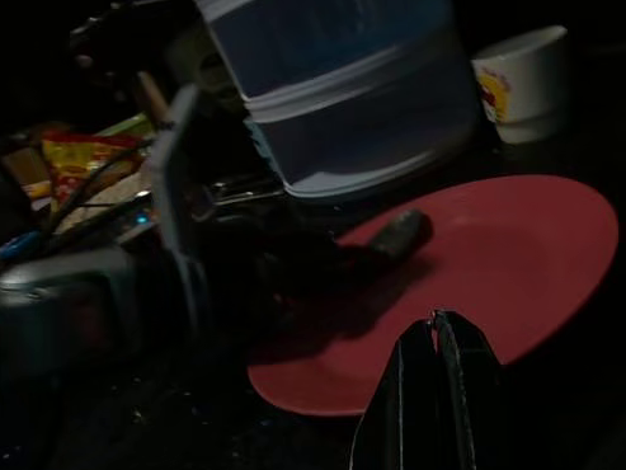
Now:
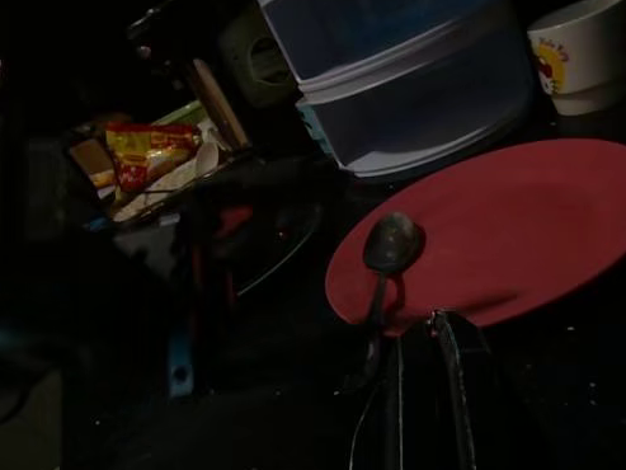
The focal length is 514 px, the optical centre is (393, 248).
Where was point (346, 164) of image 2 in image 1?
[292, 183]
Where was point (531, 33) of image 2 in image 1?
[475, 62]
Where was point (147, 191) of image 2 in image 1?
[87, 204]
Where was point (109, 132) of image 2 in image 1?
[47, 142]
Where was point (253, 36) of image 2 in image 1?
[201, 50]
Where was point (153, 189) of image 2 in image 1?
[92, 203]
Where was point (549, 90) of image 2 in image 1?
[492, 118]
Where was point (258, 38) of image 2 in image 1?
[207, 53]
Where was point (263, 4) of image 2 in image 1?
[209, 20]
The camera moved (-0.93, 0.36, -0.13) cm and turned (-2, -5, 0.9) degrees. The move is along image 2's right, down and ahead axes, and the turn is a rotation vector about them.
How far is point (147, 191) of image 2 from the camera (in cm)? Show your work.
In image 1: (87, 204)
Lens distortion: small
Without the rotation = (87, 204) rotated by (2, 5, -0.9) degrees = (143, 193)
Disparity in x = 143 − 147 = -4 px, too small to triangulate
Depth ≈ 106.7 cm
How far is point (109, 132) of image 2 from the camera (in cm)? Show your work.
In image 1: (47, 142)
Lens distortion: small
Without the rotation = (47, 142) rotated by (2, 5, -0.9) degrees = (105, 134)
Disparity in x = 105 − 109 = -4 px, too small to triangulate
Depth ≈ 108.2 cm
